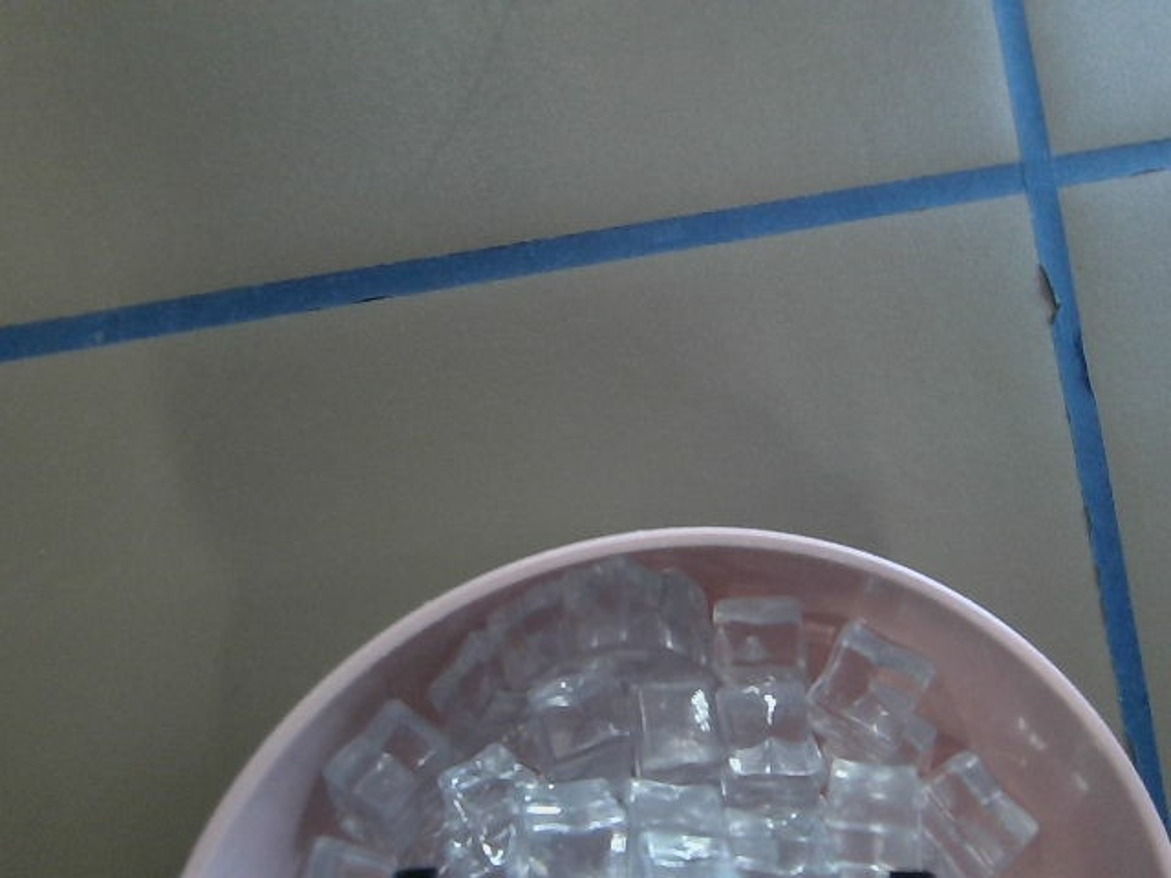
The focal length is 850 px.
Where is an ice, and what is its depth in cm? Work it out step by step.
Pixel: (758, 644)
Endpoints: (715, 642), (804, 637)
Apparent span = sqrt((804 - 715)^2 + (642 - 637)^2) = 89 px
Physical span ≈ 2.2 cm
Depth = focal length * physical span / apparent span = 850 * 2.2 / 89 = 21.0 cm
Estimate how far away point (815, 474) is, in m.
0.261
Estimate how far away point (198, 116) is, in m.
0.247
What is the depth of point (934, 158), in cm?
26.6
